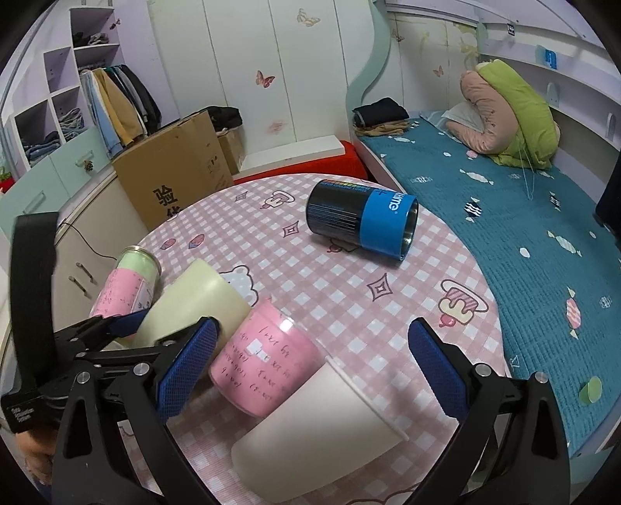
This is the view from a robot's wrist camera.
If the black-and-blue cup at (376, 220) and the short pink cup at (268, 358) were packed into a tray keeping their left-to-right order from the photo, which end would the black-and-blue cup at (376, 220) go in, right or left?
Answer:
Right.
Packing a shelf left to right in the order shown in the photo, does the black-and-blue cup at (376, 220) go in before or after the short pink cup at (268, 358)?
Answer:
After.
